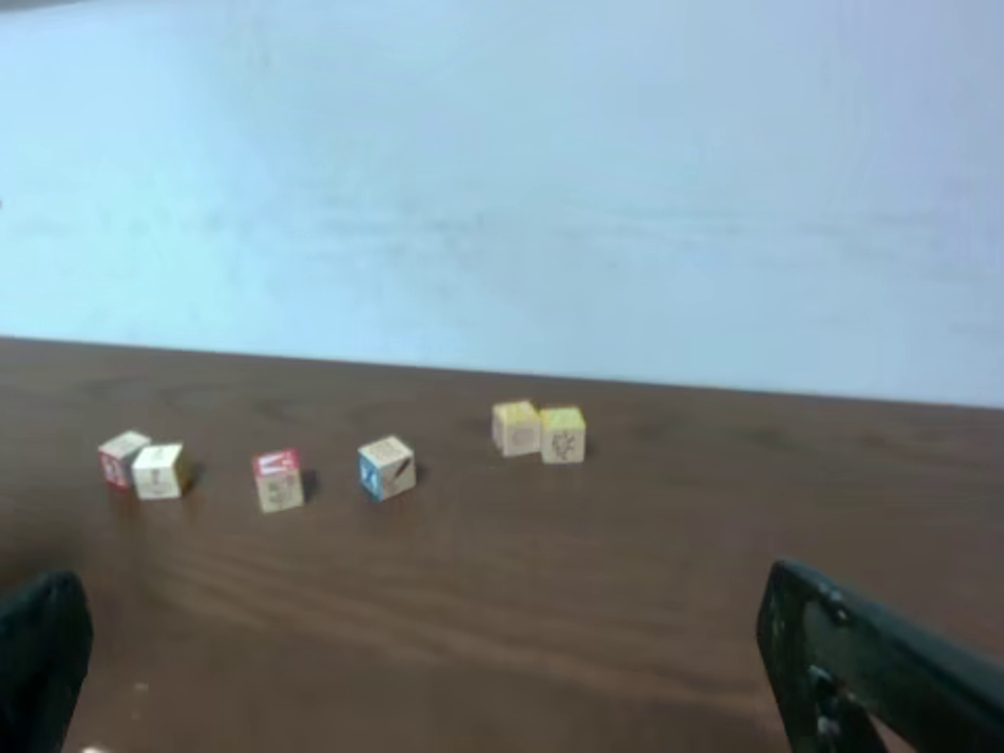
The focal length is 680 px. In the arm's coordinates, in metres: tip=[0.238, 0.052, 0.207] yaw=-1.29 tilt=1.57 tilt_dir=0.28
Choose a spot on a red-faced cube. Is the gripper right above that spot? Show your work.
Red-faced cube: pixel (279, 463)
Going straight down, the gripper lands: below the image
Gap right in the image: about -0.111 m
Gap up in the image: about 0.332 m
Image right, in the arm's axes = (cos(yaw), sin(yaw)) = (cos(-1.29), sin(-1.29)) = (0.277, -0.961)
Image up, in the arm's axes = (-sin(yaw), cos(yaw)) = (0.961, 0.277)
Move = gap right * image right + gap up * image up = -0.111 * (0.277, -0.961) + 0.332 * (0.961, 0.277) = (0.288, 0.199) m
Target = tip + move = (0.238, 0.052) + (0.288, 0.199) = (0.526, 0.251) m
Length of the move = sqrt(0.288^2 + 0.199^2) = 0.350 m
Lined up (within 0.02 m)? 0.350 >= 0.02, so no
